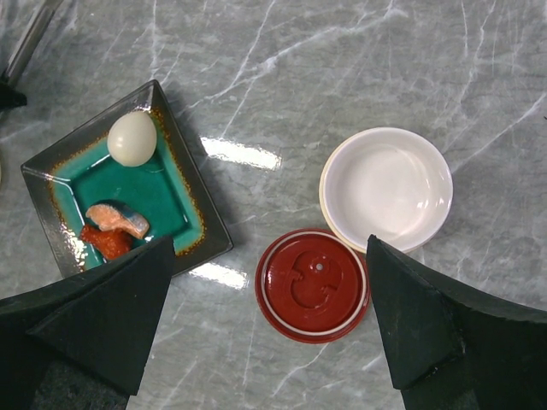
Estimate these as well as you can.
Give me the range from the camera to the red lid @ column 314, row 283.
1) 35.3 cm
2) 18.4 cm
=> 1
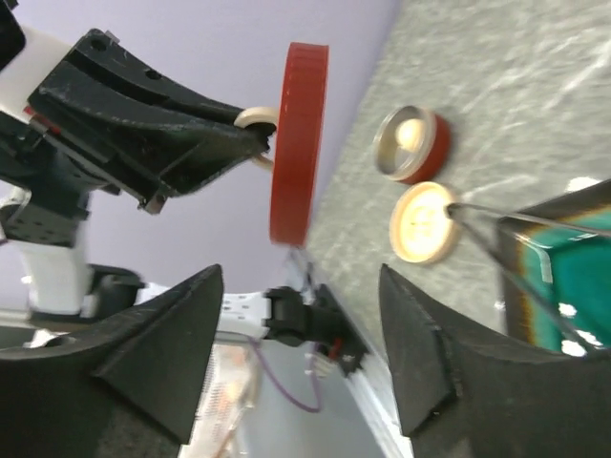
Give me the range from the camera to the spot at column 25, row 111.
1) 143.1 cm
2) 75.0 cm
3) 39.3 cm
4) 20.6 cm
=> 4
